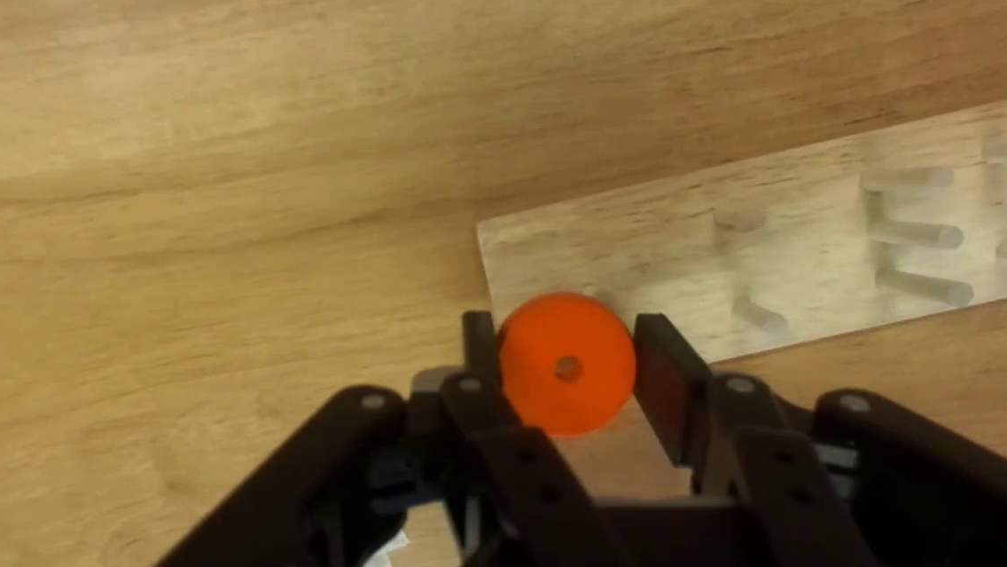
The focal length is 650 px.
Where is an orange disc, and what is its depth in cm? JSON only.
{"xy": [567, 358], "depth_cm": 16.6}
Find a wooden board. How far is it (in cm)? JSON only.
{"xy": [630, 245], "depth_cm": 18.0}
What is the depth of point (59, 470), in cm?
20.1
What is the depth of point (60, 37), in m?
0.185
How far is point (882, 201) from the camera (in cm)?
17.8
